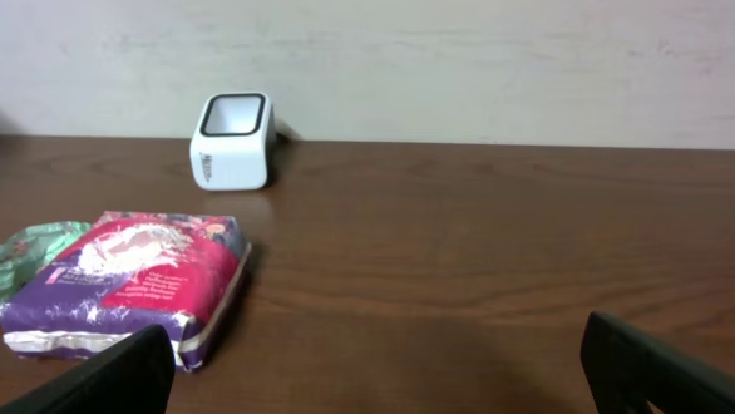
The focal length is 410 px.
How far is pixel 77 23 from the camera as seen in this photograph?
567mm

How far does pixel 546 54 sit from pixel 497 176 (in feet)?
0.568

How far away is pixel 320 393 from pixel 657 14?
568 millimetres

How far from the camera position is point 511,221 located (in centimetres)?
42.6

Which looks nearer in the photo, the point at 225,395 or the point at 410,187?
the point at 225,395

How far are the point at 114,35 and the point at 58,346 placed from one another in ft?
1.571

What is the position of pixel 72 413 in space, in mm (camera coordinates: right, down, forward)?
(-47, 33, 64)

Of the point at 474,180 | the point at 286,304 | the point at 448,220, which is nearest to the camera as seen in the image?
the point at 286,304

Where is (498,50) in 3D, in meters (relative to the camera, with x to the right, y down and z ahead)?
(0.170, -0.203, 0.527)

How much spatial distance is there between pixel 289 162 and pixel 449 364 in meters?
0.364

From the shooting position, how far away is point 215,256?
0.295 m

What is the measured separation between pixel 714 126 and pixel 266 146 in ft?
1.968

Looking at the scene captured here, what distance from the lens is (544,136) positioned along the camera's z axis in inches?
22.83

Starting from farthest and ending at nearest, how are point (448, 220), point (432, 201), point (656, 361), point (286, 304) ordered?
point (432, 201) → point (448, 220) → point (286, 304) → point (656, 361)

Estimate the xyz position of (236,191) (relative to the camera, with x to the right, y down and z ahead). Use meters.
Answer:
(-0.159, -0.019, 0.494)

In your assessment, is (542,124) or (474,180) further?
(542,124)

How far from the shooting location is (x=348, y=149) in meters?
0.589

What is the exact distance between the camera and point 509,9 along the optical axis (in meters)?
0.501

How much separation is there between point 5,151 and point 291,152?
445mm

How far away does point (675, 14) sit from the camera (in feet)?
1.595

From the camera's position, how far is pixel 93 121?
645mm

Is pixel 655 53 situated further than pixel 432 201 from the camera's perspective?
Yes

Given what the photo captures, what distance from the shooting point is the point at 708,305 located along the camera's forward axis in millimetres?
319
